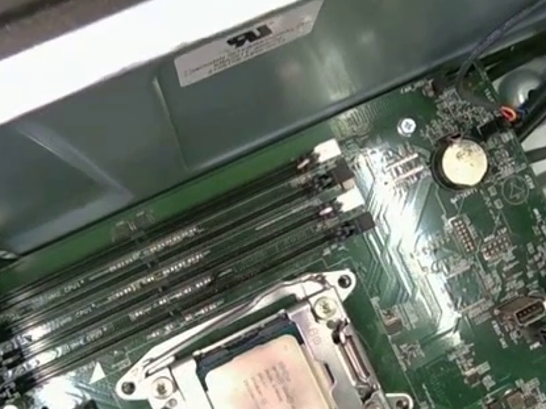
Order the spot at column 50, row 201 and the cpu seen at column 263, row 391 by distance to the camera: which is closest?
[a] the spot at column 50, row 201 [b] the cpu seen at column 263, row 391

[a] the spot at column 50, row 201

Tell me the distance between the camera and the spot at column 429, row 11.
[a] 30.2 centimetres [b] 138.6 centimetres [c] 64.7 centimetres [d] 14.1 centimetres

[d] 14.1 centimetres

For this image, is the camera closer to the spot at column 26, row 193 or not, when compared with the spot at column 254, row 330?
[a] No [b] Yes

[b] Yes

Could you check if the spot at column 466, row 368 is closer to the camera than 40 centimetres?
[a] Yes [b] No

[a] Yes

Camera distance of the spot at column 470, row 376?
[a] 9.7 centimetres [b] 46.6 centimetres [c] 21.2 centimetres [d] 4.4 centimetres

[c] 21.2 centimetres

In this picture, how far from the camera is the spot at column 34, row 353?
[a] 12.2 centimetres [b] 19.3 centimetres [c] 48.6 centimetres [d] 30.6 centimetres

[b] 19.3 centimetres

